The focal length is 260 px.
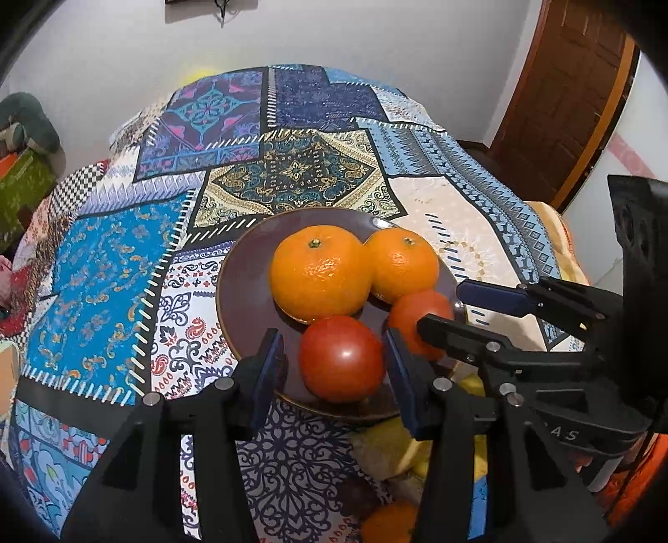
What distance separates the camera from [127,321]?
15.0cm

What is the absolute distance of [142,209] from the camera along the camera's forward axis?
259 mm

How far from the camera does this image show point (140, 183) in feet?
0.893

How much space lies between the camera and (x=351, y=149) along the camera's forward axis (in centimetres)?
33.6

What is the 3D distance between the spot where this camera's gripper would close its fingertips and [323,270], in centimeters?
3.9

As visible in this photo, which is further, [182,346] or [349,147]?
[349,147]

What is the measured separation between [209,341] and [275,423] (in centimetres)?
7.2

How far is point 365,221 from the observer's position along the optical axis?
24.4 cm

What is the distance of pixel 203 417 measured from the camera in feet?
0.186

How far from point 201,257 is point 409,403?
19.3 centimetres

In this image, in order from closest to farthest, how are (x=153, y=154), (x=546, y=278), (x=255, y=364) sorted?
(x=255, y=364) < (x=546, y=278) < (x=153, y=154)

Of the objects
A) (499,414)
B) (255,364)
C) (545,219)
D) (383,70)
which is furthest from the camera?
(383,70)

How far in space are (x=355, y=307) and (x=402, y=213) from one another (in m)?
0.160

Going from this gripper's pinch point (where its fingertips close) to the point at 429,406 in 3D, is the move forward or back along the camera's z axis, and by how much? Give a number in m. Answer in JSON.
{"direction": "back", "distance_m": 0.062}

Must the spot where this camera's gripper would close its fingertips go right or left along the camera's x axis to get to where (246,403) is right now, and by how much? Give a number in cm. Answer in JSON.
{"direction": "left", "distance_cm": 2.7}

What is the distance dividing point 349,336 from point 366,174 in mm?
247

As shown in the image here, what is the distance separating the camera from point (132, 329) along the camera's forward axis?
148mm

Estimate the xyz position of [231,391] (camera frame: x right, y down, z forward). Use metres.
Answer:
(-0.033, 0.038, 0.070)

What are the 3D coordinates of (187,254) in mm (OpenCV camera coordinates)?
(-132, -14, 203)

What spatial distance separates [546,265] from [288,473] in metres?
0.318

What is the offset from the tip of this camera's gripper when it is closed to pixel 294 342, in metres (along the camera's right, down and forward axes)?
(-0.027, 0.013, 0.033)

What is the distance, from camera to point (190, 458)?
104 mm

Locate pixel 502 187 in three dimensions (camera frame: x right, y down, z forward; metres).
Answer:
(0.237, -0.117, 0.296)

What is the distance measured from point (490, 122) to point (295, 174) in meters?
2.192

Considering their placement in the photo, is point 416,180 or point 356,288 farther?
point 416,180

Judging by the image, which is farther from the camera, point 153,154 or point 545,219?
point 153,154

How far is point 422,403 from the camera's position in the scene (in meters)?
0.070
